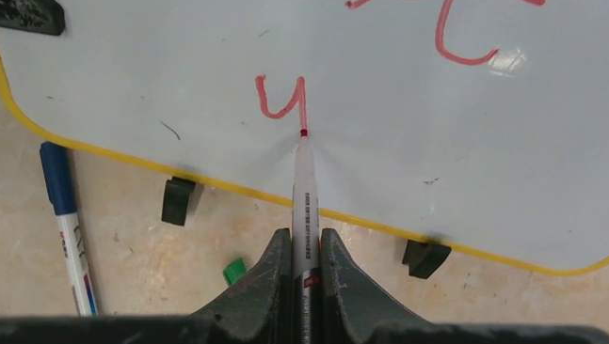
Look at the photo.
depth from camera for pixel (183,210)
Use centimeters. The camera is 22.1 cm from pixel (183,210).
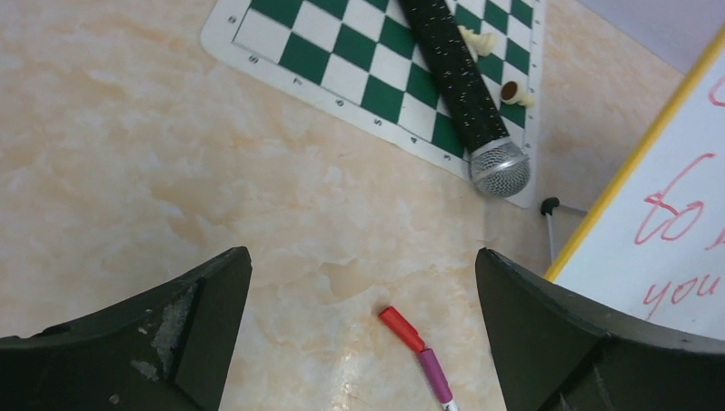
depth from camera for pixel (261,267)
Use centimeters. The camera is 26.3 cm from pixel (261,267).
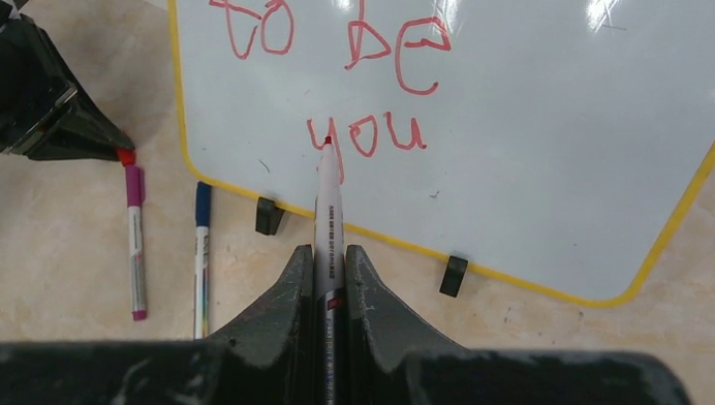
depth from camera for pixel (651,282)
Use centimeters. The camera is 32.3 cm from pixel (651,282).
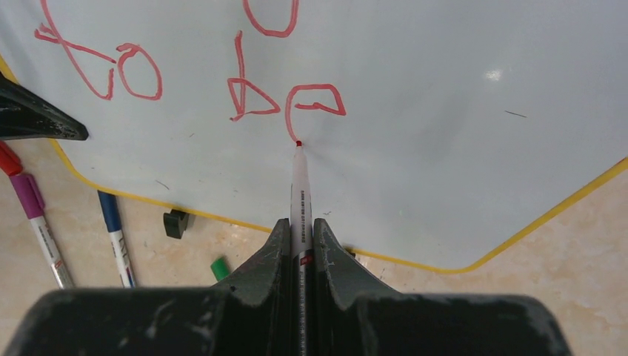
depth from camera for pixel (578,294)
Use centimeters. The camera is 31.7 cm from pixel (578,294).
